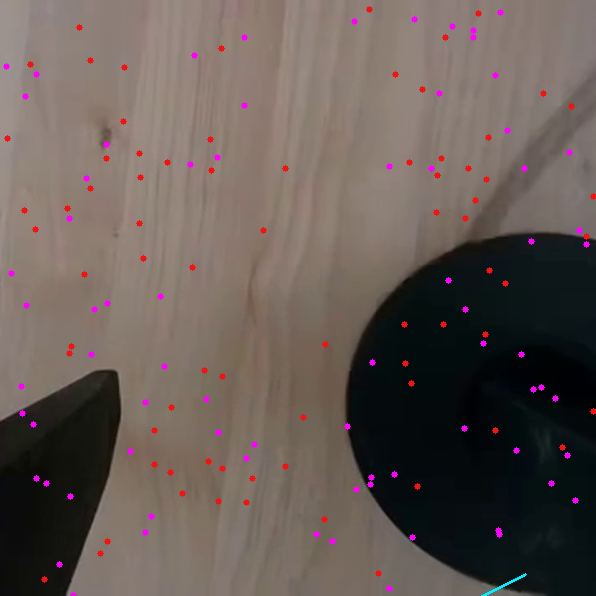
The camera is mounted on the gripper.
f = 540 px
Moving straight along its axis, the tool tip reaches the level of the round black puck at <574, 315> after 0.8 cm.
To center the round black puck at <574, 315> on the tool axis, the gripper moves 5.9 cm to the right and 1.4 cm up.
